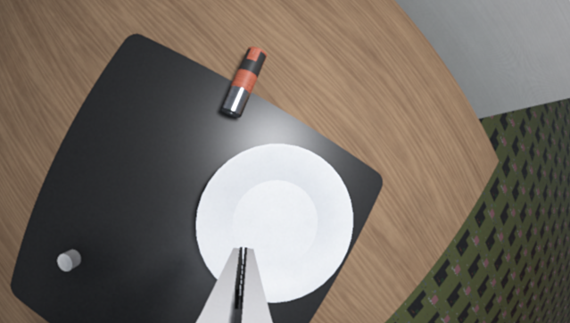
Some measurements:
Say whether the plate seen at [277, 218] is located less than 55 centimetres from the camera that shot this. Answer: yes
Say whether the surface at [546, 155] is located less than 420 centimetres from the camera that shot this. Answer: yes
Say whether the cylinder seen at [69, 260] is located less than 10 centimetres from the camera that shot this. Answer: no
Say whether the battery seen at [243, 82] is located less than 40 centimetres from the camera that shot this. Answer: yes
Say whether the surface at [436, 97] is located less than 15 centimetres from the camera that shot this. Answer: no
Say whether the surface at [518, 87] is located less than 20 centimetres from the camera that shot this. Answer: no
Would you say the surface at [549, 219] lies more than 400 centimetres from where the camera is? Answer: no
